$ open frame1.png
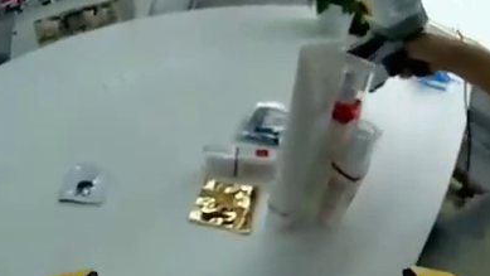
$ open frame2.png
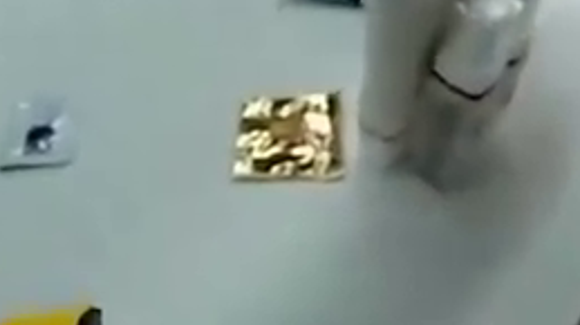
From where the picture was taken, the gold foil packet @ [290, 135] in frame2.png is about 28.5 centimeters away.
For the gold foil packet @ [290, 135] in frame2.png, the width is 6.5 centimeters.
